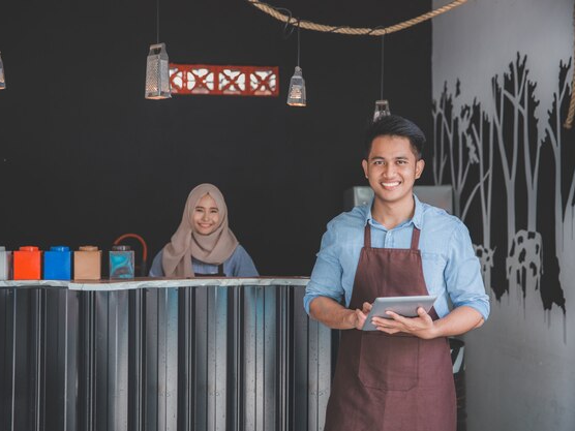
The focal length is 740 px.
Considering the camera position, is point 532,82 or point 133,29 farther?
point 133,29

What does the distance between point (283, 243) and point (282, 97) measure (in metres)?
1.19

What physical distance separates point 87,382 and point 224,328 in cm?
62

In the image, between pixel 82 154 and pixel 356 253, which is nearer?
pixel 356 253

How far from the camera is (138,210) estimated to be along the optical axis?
232 inches

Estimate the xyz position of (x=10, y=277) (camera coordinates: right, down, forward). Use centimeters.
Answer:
(-122, 27, 327)

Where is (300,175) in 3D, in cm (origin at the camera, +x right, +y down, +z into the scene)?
(11, -33, 603)

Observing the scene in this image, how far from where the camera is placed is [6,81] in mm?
5729

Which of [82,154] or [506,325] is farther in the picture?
[82,154]

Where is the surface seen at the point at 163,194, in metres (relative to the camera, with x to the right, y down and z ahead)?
(-0.99, -0.17, 5.92)

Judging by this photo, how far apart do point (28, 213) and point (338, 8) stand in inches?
117

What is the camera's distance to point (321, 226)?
19.8 feet

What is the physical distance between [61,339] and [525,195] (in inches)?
97.7

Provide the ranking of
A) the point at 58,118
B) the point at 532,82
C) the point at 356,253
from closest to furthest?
the point at 356,253, the point at 532,82, the point at 58,118

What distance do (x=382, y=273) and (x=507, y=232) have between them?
7.39 ft

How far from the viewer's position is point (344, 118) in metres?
6.05

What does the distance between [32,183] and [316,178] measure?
2250 mm

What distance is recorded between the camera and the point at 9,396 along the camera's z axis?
3.17m

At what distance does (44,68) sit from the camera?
580 cm

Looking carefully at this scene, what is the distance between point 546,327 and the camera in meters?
3.70

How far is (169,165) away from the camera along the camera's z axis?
592 cm

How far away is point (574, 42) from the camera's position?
3.37 m

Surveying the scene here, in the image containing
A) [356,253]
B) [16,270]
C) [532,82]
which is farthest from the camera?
[532,82]
